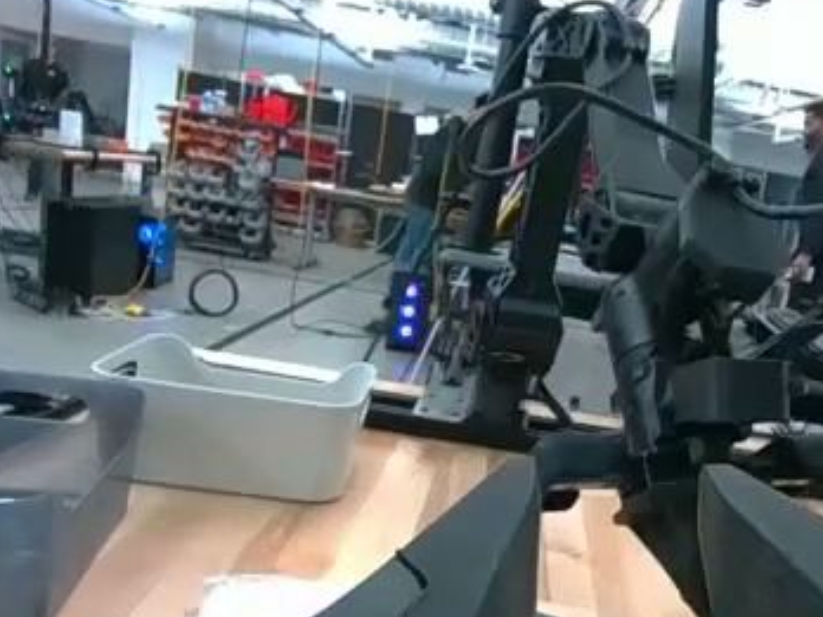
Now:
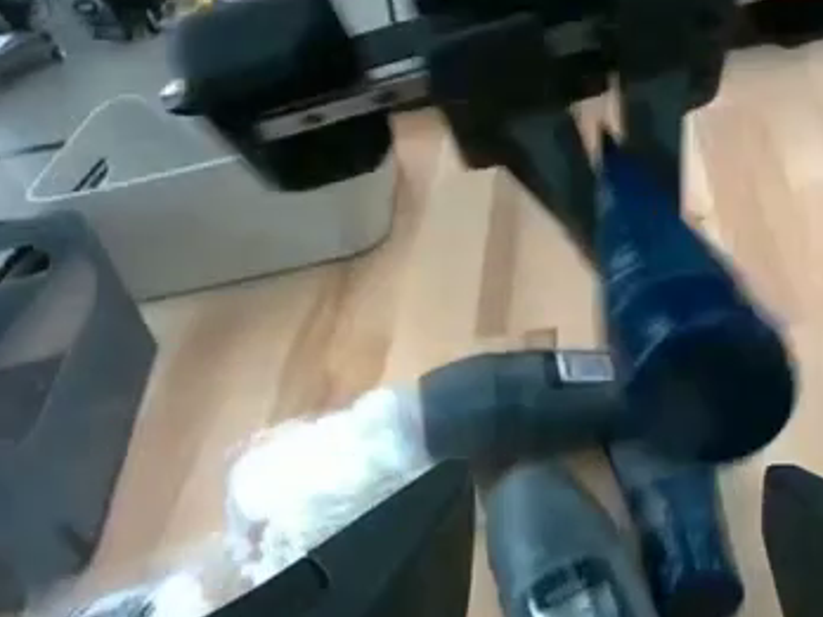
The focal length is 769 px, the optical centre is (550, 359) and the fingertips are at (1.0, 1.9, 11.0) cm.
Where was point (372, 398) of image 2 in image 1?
[318, 584]
